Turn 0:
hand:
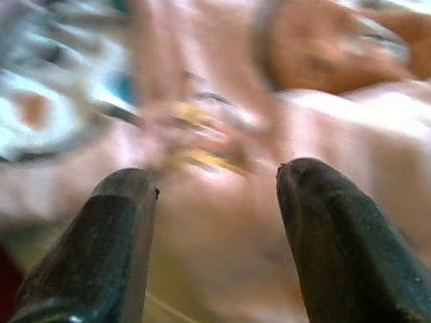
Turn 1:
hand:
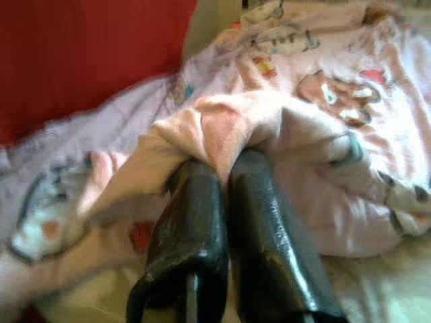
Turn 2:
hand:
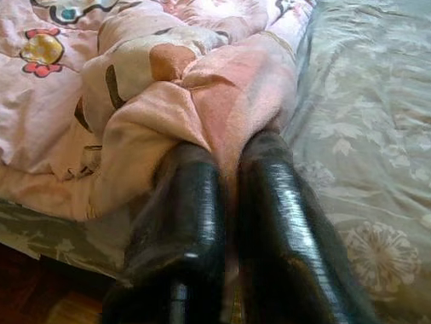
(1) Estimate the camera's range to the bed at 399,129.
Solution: 0.523 meters.
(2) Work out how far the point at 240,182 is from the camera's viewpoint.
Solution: 0.071 meters.
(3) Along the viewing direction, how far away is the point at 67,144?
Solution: 0.436 meters.
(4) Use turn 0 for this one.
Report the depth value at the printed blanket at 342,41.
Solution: 0.293 meters.
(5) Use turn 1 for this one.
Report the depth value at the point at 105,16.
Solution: 0.473 meters.
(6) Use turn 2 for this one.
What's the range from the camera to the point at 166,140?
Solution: 0.088 meters.
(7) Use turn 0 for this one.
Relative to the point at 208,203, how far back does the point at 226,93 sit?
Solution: 0.097 meters.
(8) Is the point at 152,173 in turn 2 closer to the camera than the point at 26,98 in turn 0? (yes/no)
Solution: Yes.
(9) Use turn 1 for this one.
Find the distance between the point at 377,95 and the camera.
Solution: 0.635 meters.
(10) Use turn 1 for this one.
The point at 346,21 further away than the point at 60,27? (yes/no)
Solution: Yes.
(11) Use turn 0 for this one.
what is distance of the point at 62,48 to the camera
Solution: 0.309 meters.
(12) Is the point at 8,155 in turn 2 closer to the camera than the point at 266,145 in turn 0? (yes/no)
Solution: No.
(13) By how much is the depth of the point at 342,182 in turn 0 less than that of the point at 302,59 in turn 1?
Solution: 0.709 meters.
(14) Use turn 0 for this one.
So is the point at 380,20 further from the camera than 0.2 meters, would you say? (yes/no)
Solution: Yes.
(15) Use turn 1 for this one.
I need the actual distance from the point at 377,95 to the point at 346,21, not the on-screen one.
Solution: 0.429 meters.
